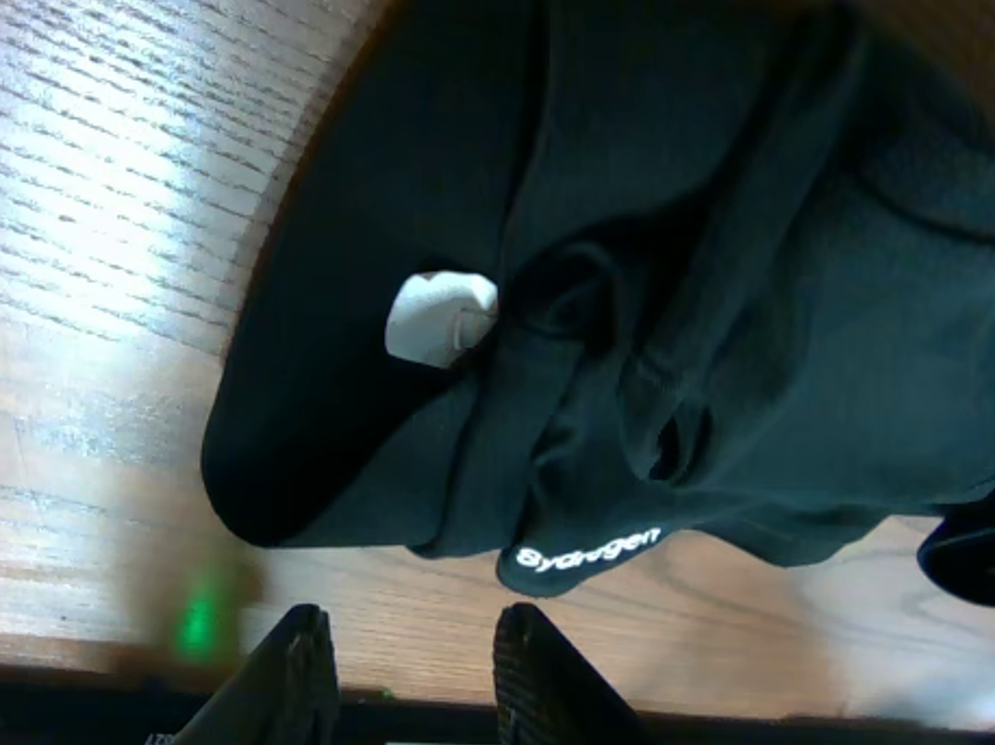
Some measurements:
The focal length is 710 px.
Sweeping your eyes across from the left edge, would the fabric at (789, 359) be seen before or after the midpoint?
after
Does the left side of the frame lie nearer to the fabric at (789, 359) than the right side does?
no
